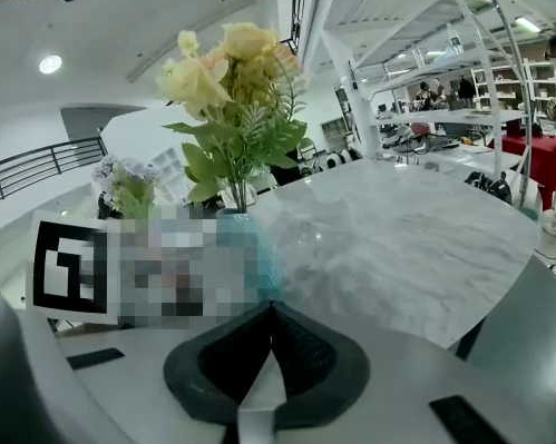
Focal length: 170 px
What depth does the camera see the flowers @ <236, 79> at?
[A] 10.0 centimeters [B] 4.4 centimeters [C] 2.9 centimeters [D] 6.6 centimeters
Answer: [A] 10.0 centimeters
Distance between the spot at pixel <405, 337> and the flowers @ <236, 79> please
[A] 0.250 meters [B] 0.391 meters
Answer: [A] 0.250 meters
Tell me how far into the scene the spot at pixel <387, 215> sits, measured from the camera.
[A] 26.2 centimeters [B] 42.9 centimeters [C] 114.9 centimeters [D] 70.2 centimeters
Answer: [A] 26.2 centimeters
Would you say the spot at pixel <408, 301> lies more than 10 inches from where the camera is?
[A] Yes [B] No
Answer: [B] No
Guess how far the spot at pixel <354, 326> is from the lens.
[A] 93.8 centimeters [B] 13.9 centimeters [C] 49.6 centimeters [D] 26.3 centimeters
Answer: [B] 13.9 centimeters
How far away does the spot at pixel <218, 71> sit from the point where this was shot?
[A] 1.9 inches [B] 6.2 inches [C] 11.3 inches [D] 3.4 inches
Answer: [D] 3.4 inches
